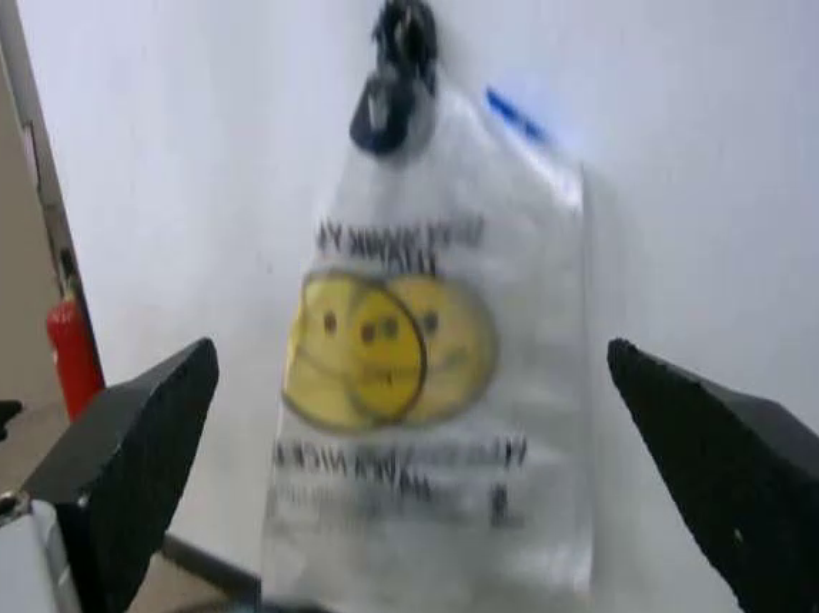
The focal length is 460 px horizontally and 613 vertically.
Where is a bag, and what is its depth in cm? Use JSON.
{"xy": [428, 459], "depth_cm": 44.9}
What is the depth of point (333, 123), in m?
0.509
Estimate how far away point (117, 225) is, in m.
0.796
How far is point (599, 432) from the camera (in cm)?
41.1
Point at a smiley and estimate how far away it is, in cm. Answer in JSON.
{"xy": [454, 320], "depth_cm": 43.5}
